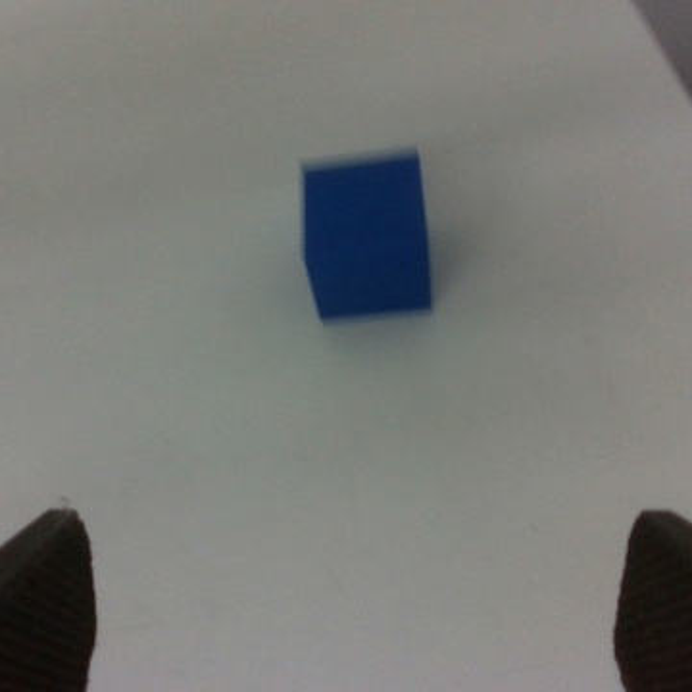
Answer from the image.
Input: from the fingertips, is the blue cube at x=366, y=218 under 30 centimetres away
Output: yes
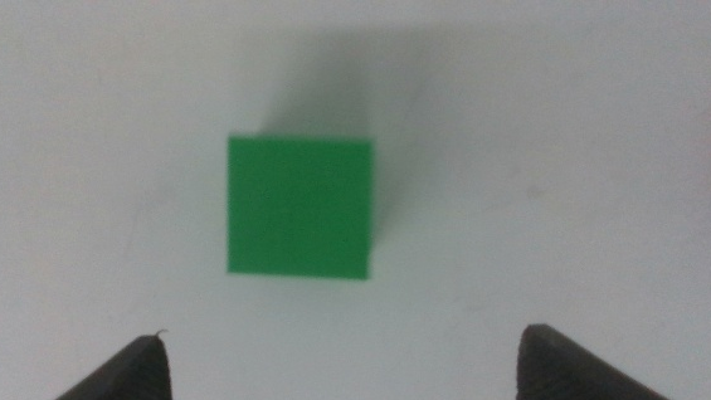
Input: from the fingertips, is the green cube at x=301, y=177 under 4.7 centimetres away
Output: no
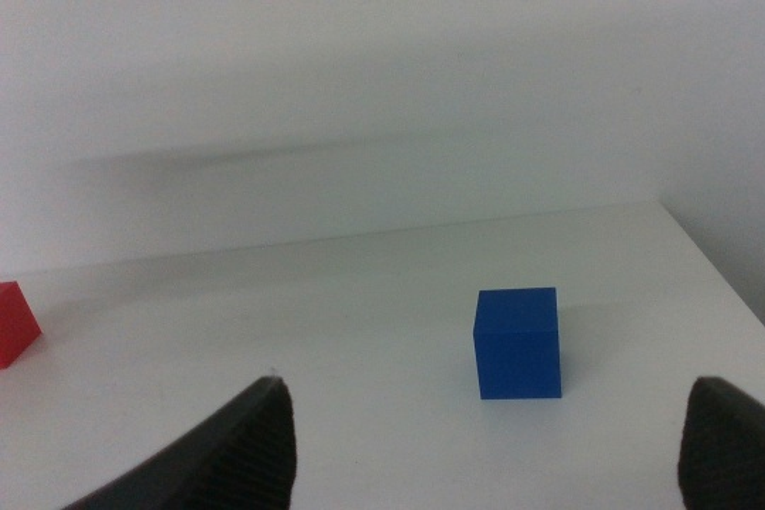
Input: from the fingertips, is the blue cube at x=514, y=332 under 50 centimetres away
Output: yes
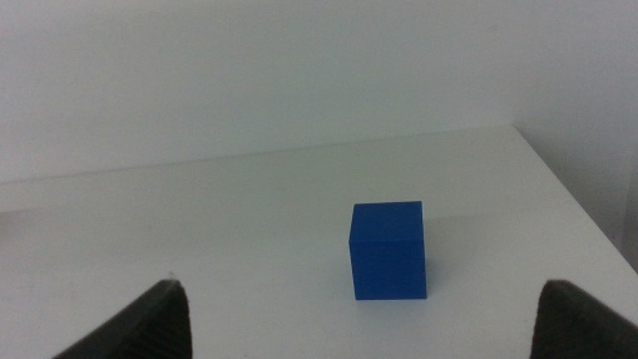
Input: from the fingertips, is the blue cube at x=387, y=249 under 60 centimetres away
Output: yes
